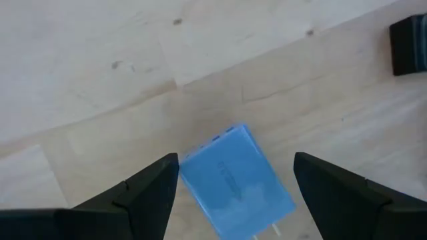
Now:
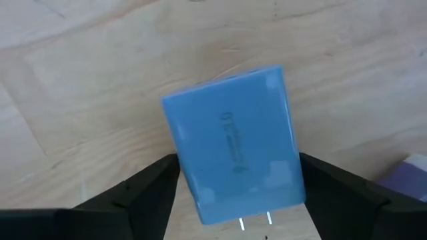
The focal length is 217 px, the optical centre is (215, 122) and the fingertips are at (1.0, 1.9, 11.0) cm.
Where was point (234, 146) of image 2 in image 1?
[231, 184]
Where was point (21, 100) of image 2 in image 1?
[57, 164]
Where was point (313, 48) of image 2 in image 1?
[273, 118]
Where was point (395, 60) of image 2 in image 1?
[328, 123]
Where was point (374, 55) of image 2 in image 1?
[314, 121]
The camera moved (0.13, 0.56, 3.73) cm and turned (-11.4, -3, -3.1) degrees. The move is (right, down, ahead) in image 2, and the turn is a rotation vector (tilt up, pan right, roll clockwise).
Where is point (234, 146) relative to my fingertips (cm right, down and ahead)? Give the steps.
In image 1: (231, 184)
Lens distortion: small
Corrected for the turn = (231, 184) rotated by (11.4, 3, 3.1) degrees = (240, 140)
Disparity in x = 240 - 234 = 6 px, too small to triangulate
Depth by eye: about 8.2 cm
Right of the camera = (x - centre x) * depth / focal length = (234 - 215) * 8.2 / 217 = 0.7 cm
Down from the camera = (y - centre y) * depth / focal length = (146 - 122) * 8.2 / 217 = 0.9 cm
Offset = (right, down, depth) - fingertips = (0.7, 0.9, 8.2) - (1.0, 1.9, 11.0) = (-0.3, -1.0, -2.8) cm
Between the fingers? no
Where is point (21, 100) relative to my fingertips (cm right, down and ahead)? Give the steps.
In image 1: (57, 164)
Lens distortion: small
Corrected for the turn = (57, 164) rotated by (11.4, 3, 3.1) degrees = (75, 112)
Disparity in x = 75 - 21 = 54 px
Pixels from centre = 75 - 215 = -140 px
Depth = (focal length * move right - pixels from centre * move ahead) / disparity = (217 * 0.13 - (-140) * 3.73) / 54 = (28.21 - (-522.2)) / 54 = 550.41 / 54 = 10.2 cm
Right of the camera = (x - centre x) * depth / focal length = (21 - 215) * 10.2 / 217 = -9.1 cm
Down from the camera = (y - centre y) * depth / focal length = (100 - 122) * 10.2 / 217 = -1.0 cm
Offset = (right, down, depth) - fingertips = (-9.1, -1.0, 10.2) - (1.0, 1.9, 11.0) = (-10.1, -2.9, -0.8) cm
Between the fingers? no
